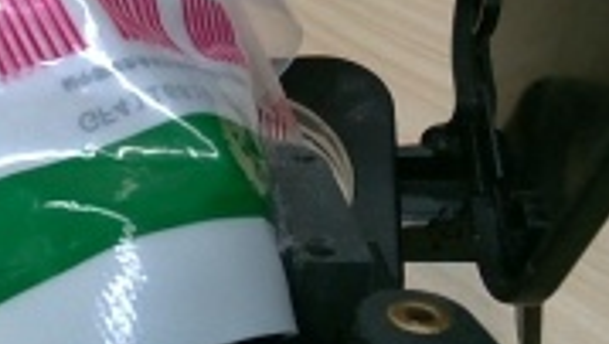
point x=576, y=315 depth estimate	21.2 cm
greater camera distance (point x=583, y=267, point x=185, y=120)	point x=583, y=267
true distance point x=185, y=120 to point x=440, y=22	23.2 cm
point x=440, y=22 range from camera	29.7 cm
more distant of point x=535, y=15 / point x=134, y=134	point x=535, y=15
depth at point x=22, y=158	7.5 cm
